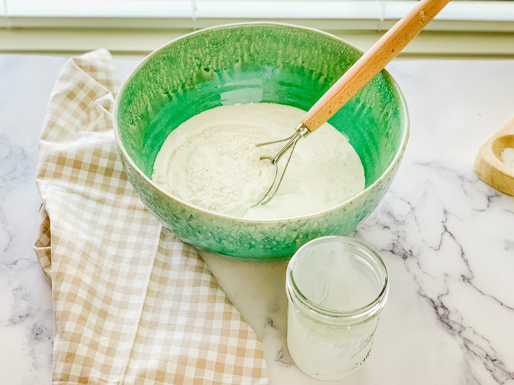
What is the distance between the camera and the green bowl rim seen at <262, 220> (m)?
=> 0.616
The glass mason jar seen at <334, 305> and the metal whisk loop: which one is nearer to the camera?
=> glass mason jar
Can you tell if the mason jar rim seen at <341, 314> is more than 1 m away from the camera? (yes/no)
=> no
